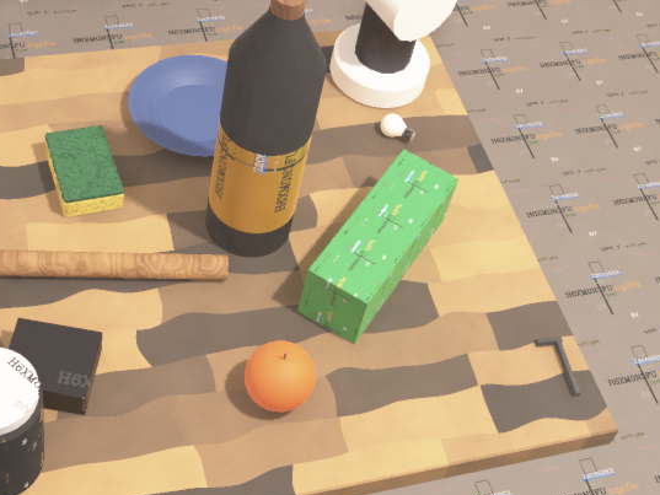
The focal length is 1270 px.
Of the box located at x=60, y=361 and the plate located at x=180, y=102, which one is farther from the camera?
It's the plate.

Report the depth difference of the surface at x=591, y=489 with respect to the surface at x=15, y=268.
It's 1.00 metres farther away.

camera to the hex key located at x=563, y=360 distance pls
Its depth is about 1.25 metres.

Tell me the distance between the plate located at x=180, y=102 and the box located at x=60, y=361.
~0.37 metres

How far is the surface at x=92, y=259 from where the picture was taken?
1.21 metres.

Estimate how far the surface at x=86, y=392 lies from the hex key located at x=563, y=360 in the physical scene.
Estimated: 0.47 metres.

